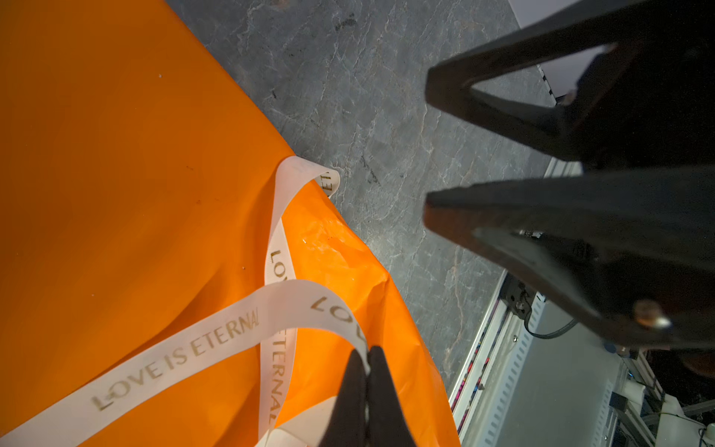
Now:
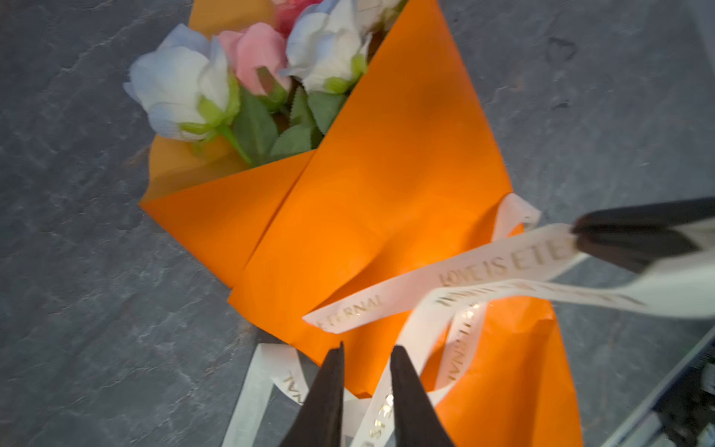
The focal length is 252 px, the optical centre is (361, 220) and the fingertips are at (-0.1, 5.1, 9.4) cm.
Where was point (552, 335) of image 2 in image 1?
[388, 299]
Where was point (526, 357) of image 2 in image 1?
[366, 334]
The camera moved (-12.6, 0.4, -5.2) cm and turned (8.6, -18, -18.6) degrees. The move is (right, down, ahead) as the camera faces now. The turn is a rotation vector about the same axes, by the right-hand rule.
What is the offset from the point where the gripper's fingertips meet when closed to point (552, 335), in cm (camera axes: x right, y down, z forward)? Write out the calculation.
In image 1: (388, 299)
Lens distortion: small
With the camera's turn undone = (388, 299) rotated by (-8.6, 18, 18.6) degrees = (439, 369)
Disparity in x = 439 - 552 = -113 px
Pixels from centre = 439 - 361 = 78 px
Depth = (focal length * move right - pixels from centre * move ahead) / disparity = (252 * (-12.6) - 78 * (-5.2)) / (-113) = (-3175.2 - (-405.6)) / (-113) = -2769.6 / (-113) = 24.5 cm
Right of the camera: about 18.6 cm
Down from the camera: about 10.5 cm
Offset = (right, down, depth) - fingertips = (18.6, 10.5, 24.5) - (-0.1, 5.1, 9.4) = (18.7, 5.4, 15.1) cm
Between the fingers? no
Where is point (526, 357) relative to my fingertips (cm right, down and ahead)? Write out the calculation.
In image 1: (366, 334)
Lens distortion: small
With the camera's turn undone = (366, 334) rotated by (-8.6, 18, 18.6) degrees = (402, 396)
Disparity in x = 402 - 526 = -124 px
Pixels from centre = 402 - 361 = 41 px
Depth = (focal length * move right - pixels from centre * move ahead) / disparity = (252 * (-12.6) - 41 * (-5.2)) / (-124) = (-3175.2 - (-213.2)) / (-124) = -2962 / (-124) = 23.9 cm
Right of the camera: about 15.7 cm
Down from the camera: about 12.1 cm
Offset = (right, down, depth) - fingertips = (15.7, 12.1, 23.9) - (-0.1, 5.1, 9.4) = (15.8, 7.0, 14.5) cm
Between the fingers? no
